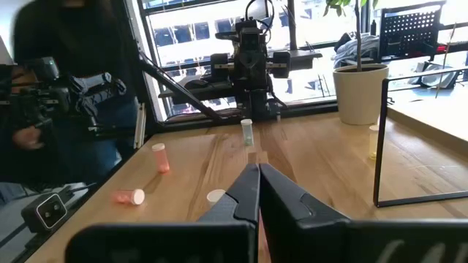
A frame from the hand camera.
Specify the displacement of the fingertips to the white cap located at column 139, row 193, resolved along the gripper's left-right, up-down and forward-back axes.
19.0 cm to the left / 19.6 cm down / 26.0 cm forward
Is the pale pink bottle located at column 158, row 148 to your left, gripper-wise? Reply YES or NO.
YES
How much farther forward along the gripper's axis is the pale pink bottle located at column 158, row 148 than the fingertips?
36.4 cm
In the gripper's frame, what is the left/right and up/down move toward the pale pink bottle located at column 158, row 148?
18.4 cm to the left / 15.5 cm down
